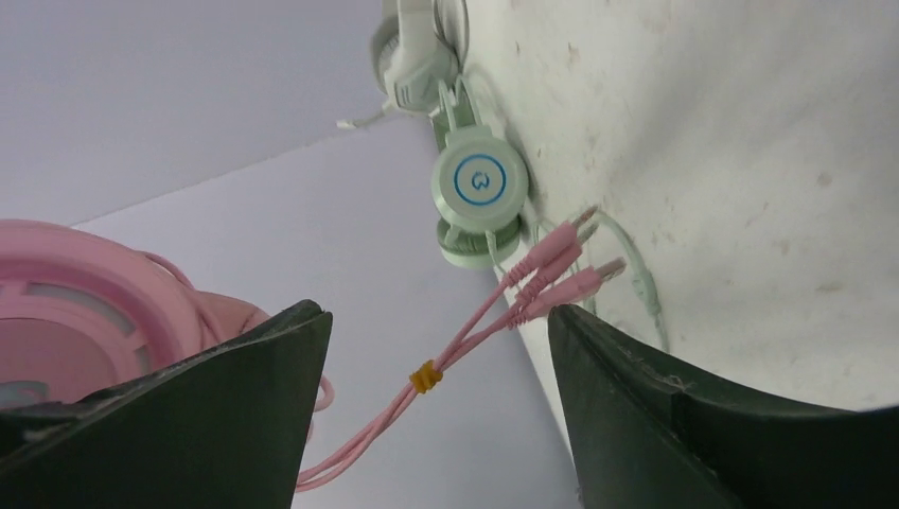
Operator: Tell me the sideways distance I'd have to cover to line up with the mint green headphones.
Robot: About 36 mm to the right.
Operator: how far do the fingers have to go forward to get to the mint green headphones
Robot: Roughly 269 mm.
